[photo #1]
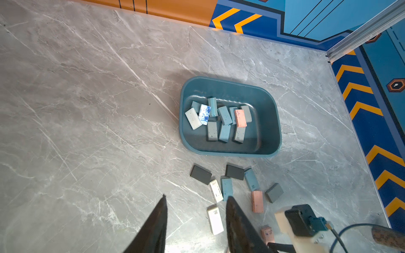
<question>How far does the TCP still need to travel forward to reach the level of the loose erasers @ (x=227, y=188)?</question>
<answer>about 16.5 cm</answer>
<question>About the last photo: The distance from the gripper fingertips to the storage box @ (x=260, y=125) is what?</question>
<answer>about 35.0 cm</answer>
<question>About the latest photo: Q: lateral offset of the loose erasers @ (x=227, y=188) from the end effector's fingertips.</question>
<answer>6.6 cm right</answer>
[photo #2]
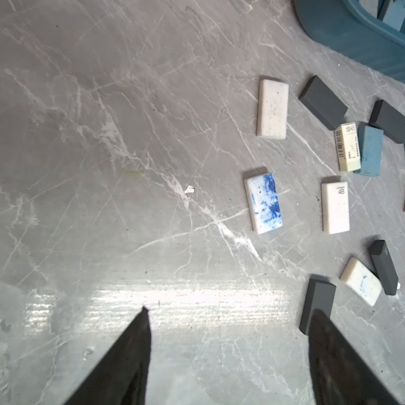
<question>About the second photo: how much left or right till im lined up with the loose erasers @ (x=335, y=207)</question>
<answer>9.6 cm right</answer>
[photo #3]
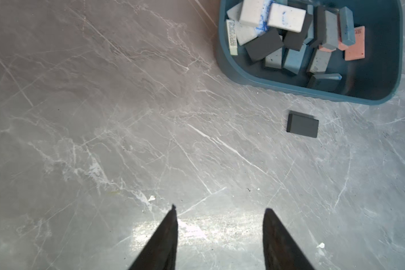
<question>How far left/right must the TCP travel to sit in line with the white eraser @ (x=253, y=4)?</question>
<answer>3.8 cm right</answer>
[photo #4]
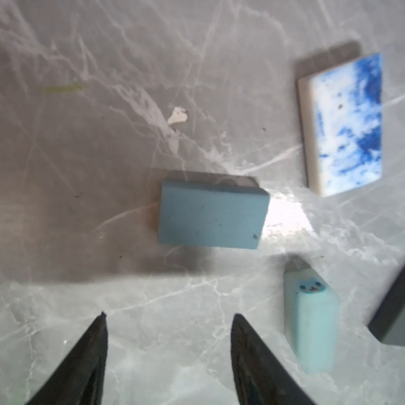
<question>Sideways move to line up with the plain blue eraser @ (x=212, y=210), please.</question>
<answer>1.7 cm right</answer>
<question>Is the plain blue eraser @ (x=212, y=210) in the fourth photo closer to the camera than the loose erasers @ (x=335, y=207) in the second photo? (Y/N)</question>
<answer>Y</answer>
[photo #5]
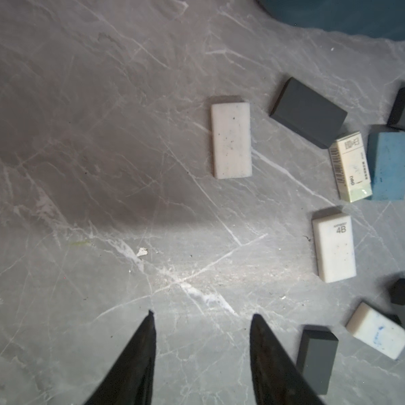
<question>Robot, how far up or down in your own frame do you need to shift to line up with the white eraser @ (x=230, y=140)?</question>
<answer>5.4 cm up</answer>
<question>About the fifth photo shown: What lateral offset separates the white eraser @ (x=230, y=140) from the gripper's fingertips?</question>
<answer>1.6 cm right</answer>
